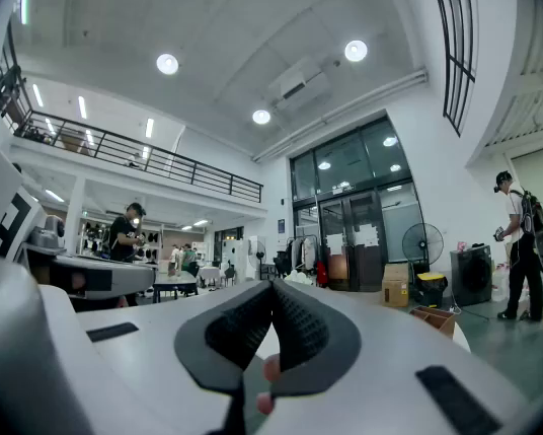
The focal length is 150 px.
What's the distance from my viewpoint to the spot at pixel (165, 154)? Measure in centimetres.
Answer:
434 centimetres
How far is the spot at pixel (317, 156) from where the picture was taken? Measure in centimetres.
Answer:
506 centimetres
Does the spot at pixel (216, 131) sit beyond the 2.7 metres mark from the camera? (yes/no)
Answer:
yes
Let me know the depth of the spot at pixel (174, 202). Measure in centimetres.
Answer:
385 centimetres
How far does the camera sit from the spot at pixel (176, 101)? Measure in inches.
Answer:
150 inches
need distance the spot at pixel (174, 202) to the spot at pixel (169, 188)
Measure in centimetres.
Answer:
47 centimetres
